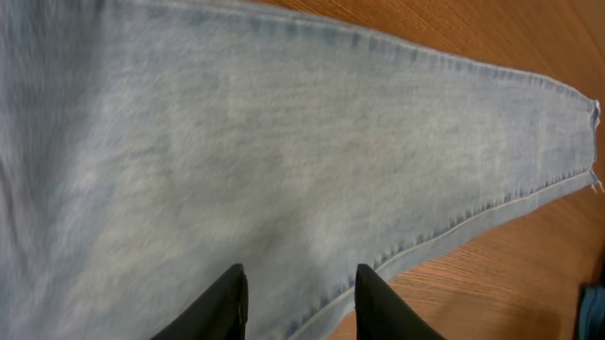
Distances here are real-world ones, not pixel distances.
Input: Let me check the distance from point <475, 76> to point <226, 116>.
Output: 9.9 in
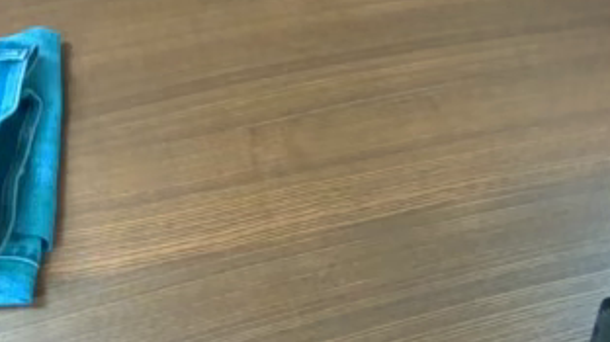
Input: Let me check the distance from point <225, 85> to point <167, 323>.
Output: 8.2 in
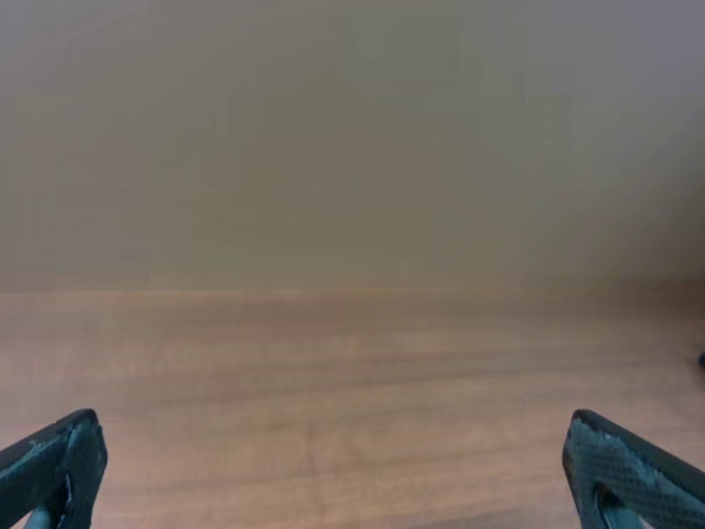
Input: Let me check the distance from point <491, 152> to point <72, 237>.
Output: 21.0 in
